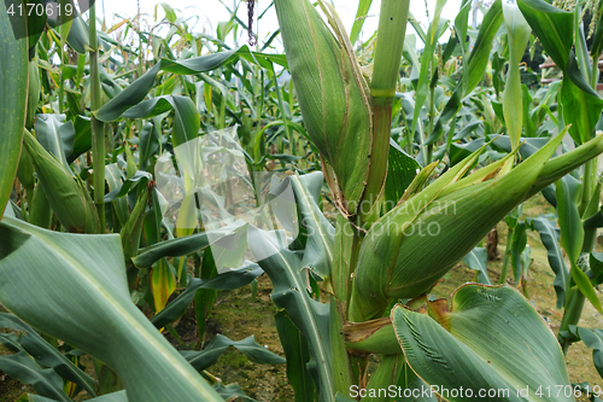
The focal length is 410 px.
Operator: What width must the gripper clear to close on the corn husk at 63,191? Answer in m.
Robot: approximately 0.065 m
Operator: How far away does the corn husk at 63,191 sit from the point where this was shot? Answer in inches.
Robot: approximately 27.0 in
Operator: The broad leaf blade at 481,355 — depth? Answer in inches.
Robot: approximately 17.2 in
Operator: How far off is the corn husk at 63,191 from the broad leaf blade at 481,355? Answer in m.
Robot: approximately 0.670 m
